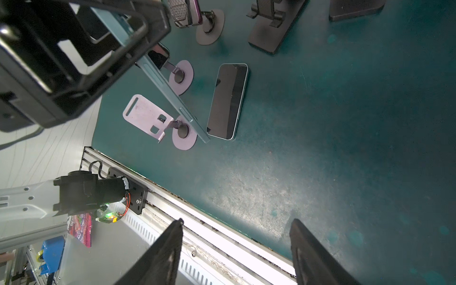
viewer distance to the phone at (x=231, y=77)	33.3 cm.
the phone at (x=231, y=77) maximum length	14.8 cm.
